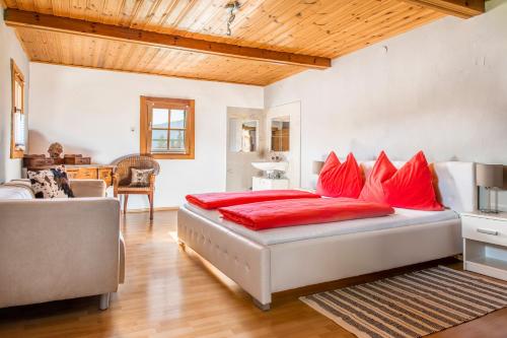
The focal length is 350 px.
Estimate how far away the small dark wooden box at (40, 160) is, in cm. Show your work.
Edges: (22, 161), (54, 161)
Physical size ≈ 39.0 cm
Apparent size = 54 − 22 = 32 px
Depth = focal length × physical size / apparent size = 350 × 39.0 / 32 = 426.6 cm
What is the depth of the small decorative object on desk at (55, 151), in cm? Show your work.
Edges: (55, 142), (55, 161)
Physical size ≈ 27.5 cm
Apparent size = 161 − 142 = 19 px
Depth = focal length × physical size / apparent size = 350 × 27.5 / 19 = 506.6 cm
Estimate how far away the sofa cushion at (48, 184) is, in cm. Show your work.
Edges: (30, 182), (69, 182)
Physical size ≈ 32.5 cm
Apparent size = 69 − 30 = 39 px
Depth = focal length × physical size / apparent size = 350 × 32.5 / 39 = 291.7 cm
